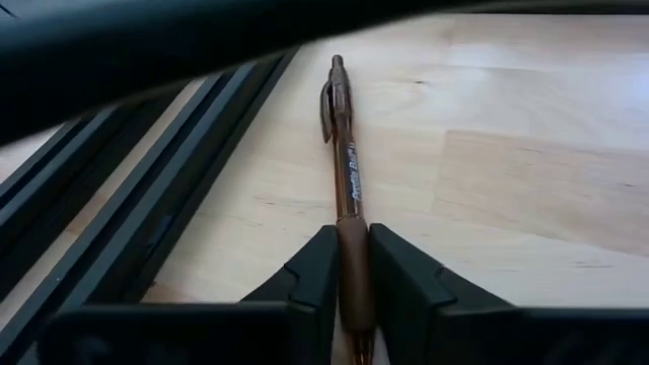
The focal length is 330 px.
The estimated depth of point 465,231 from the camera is 4 inches.
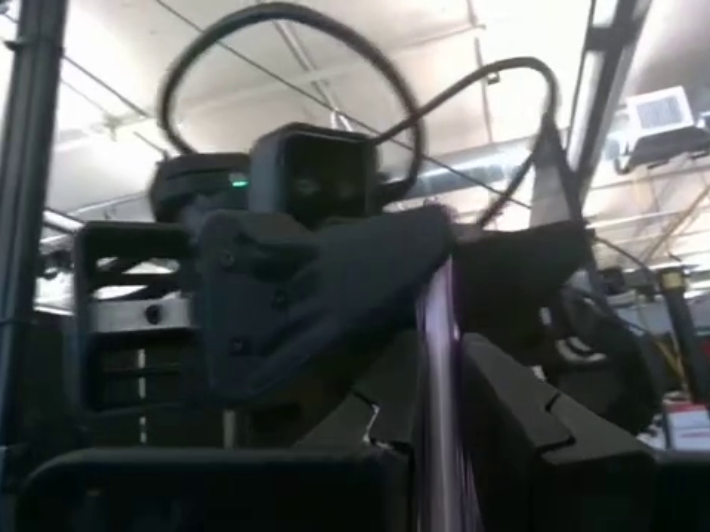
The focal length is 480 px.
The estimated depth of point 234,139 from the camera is 134 inches.
